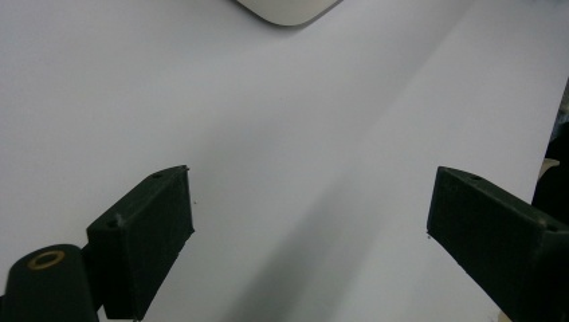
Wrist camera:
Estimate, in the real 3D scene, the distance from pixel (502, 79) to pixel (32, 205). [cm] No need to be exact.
35
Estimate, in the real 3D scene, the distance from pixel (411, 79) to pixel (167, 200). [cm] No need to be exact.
22
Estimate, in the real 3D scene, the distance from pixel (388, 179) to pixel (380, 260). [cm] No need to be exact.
5
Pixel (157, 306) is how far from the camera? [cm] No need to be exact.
14
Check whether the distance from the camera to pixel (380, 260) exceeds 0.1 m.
yep
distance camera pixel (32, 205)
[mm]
144
